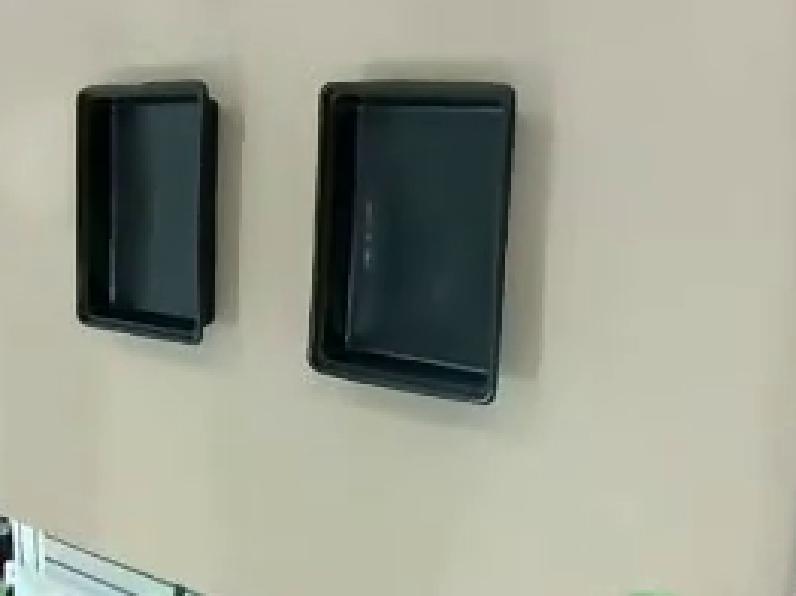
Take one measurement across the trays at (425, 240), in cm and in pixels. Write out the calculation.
Real size ≈ 12.6 cm
Opposite edges: (316, 236), (507, 244)
Apparent size = √((507 − 316)² + (244 − 236)²) = 191 px
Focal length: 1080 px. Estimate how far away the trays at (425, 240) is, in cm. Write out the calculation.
Distance = focal length × real size / apparent size = 1080 × 12.6 / 191 = 71.2 cm
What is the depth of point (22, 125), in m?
0.929
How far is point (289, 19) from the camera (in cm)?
73.1
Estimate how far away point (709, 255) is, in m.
0.567
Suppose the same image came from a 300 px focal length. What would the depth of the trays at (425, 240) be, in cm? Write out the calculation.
Distance = focal length × real size / apparent size = 300 × 12.6 / 191 = 19.8 cm
